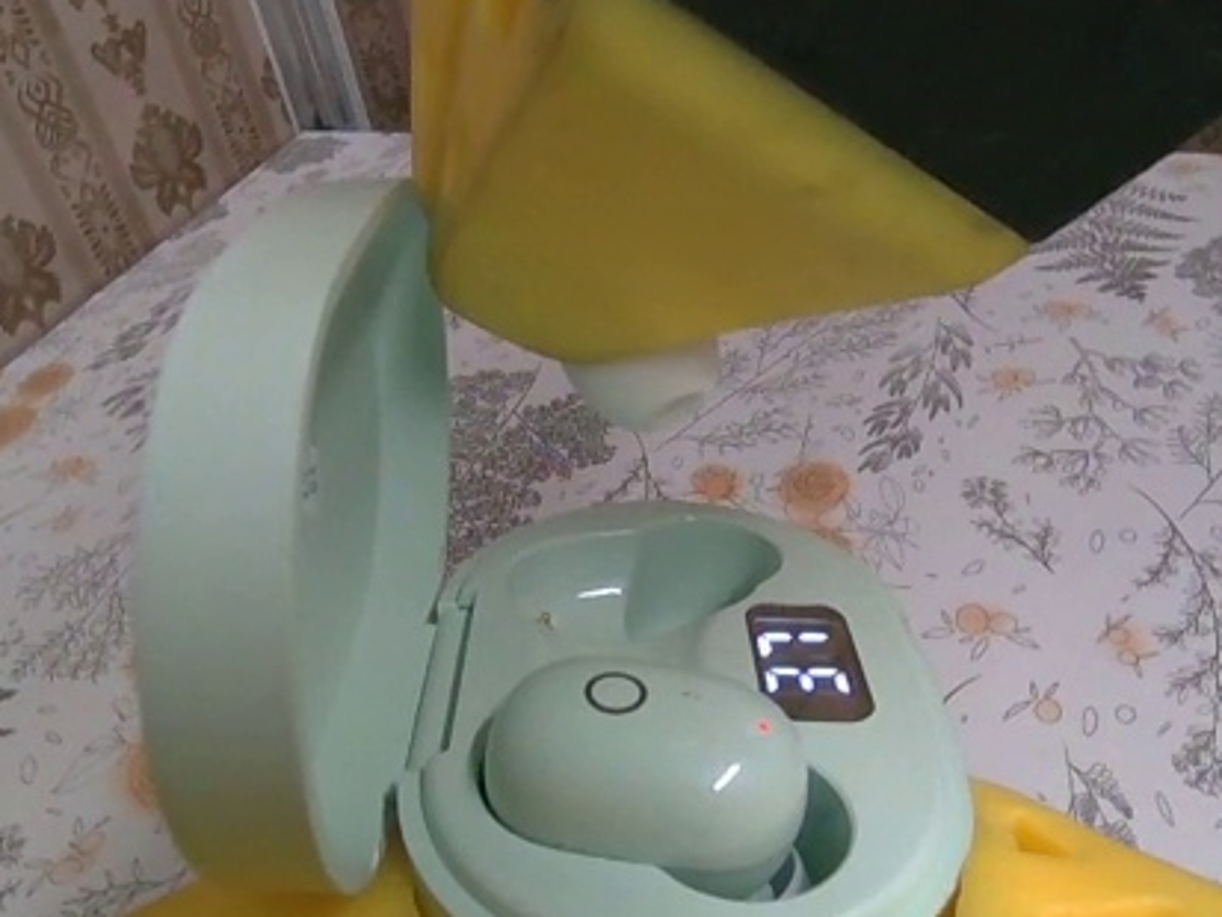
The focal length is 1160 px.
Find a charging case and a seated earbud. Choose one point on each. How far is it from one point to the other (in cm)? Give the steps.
Charging case: pixel (300, 667), depth ≈ 6.4 cm
Seated earbud: pixel (673, 770), depth ≈ 7.3 cm
Offset across the image ≈ 2.2 cm
Depth offset = 7.3 - 6.4 = 0.9 cm
Straight-line distance = √(offset across the image² + depth offset²) = √(2.2² + 0.9²) = 2.4 cm
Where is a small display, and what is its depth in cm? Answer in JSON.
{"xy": [812, 675], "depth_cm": 8.9}
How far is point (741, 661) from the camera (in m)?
0.091
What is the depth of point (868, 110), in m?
0.062
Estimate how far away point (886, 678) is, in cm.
8.9
